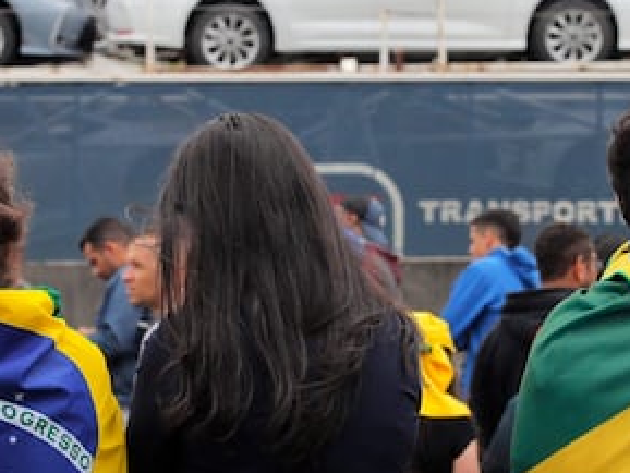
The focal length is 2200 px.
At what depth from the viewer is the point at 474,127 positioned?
20179 mm

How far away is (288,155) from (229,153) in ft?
0.35

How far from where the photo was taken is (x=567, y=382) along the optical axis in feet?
12.1

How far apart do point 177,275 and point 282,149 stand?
0.28m

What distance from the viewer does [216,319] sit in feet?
11.8

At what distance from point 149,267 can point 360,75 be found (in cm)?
1265

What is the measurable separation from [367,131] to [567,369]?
16356 mm

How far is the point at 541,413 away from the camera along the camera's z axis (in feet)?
12.2

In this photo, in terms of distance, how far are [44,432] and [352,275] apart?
60cm

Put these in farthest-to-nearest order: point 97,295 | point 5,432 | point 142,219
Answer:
point 97,295 → point 142,219 → point 5,432

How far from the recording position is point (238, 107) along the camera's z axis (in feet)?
65.9

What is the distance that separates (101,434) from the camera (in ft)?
11.7

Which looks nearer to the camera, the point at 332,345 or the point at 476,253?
the point at 332,345

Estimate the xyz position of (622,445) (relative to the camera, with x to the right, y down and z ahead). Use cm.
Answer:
(50, 34, 360)

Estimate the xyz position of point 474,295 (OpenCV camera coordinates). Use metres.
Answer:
(0.73, 0.27, 10.07)

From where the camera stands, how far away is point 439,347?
20.3 feet

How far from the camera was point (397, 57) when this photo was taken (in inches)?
841

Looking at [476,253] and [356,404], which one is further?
[476,253]

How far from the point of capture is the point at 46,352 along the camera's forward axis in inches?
140

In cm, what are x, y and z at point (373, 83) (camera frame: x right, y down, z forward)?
(53, -139, 2006)

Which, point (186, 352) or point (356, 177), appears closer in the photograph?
point (186, 352)

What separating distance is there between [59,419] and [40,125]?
1615 cm

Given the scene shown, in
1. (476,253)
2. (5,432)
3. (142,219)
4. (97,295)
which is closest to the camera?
(5,432)
